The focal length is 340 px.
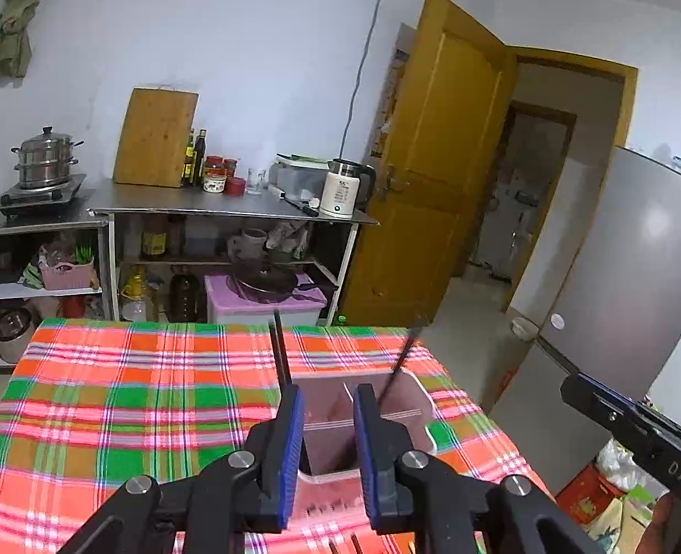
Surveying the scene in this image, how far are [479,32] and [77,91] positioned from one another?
6.642ft

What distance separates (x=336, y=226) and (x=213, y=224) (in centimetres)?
62.7

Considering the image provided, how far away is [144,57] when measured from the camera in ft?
3.582

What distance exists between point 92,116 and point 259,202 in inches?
36.05

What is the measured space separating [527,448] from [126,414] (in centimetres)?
137.0

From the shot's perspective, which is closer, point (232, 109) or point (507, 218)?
point (232, 109)

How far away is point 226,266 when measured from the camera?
62.64 inches

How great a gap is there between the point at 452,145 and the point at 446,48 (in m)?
0.553

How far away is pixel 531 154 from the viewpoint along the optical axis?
3.132 m

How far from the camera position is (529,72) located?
255.5cm

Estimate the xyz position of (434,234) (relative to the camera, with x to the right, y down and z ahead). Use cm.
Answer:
(55.1, -25.6, 193.8)

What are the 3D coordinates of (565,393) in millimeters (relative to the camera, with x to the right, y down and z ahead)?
(138, 67, 164)

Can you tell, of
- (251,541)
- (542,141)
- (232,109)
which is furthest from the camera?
(542,141)

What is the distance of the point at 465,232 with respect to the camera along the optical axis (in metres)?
2.093

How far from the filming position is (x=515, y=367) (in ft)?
6.973

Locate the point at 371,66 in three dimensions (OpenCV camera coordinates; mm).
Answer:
(177, -1180, 1626)

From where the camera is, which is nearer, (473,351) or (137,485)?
(137,485)

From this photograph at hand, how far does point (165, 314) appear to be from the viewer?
5.296 feet

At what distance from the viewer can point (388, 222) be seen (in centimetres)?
171.0

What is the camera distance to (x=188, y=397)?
1.311 feet

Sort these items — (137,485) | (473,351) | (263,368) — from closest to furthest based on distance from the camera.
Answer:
(137,485) → (263,368) → (473,351)

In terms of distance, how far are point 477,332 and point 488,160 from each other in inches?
51.44

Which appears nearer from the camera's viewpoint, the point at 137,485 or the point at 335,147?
the point at 137,485
